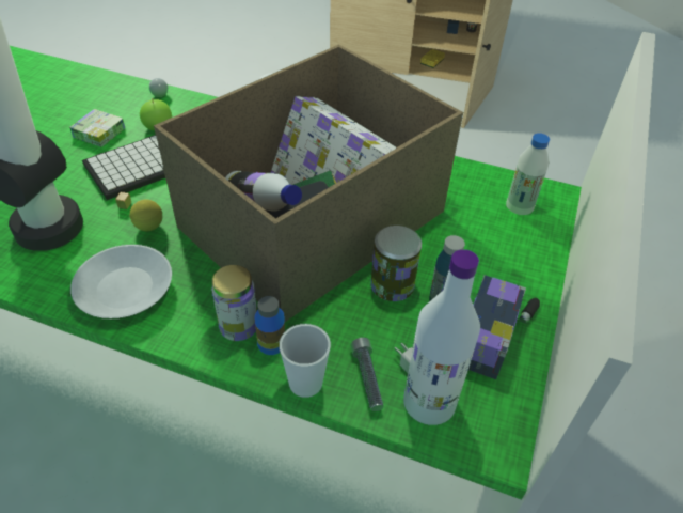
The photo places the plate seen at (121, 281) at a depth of 103.8 cm.
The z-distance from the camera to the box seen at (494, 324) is 91.2 cm.
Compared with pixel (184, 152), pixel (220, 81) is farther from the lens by 184.9 cm.
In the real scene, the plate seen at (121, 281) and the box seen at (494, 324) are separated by 60.8 cm, point to point.
